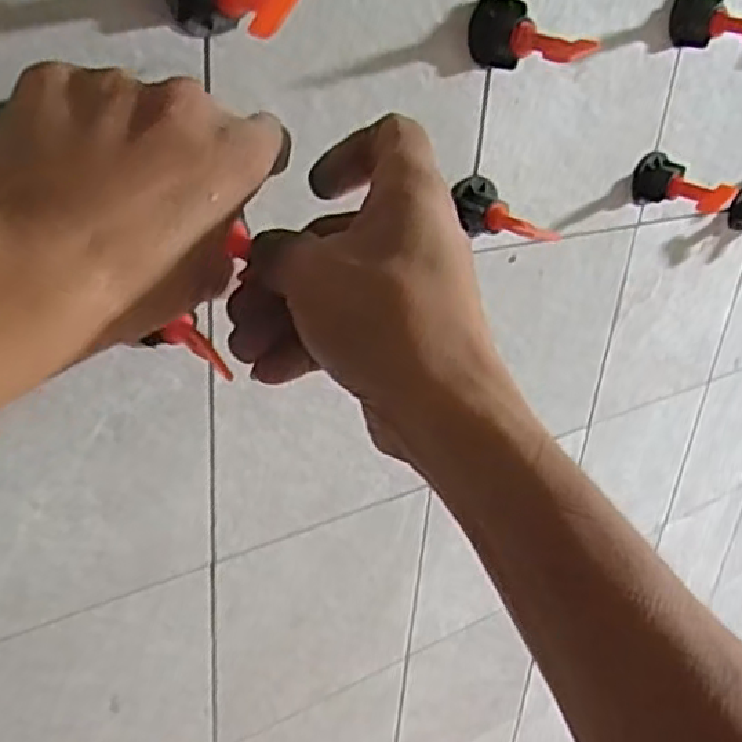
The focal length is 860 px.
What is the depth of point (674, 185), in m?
0.511
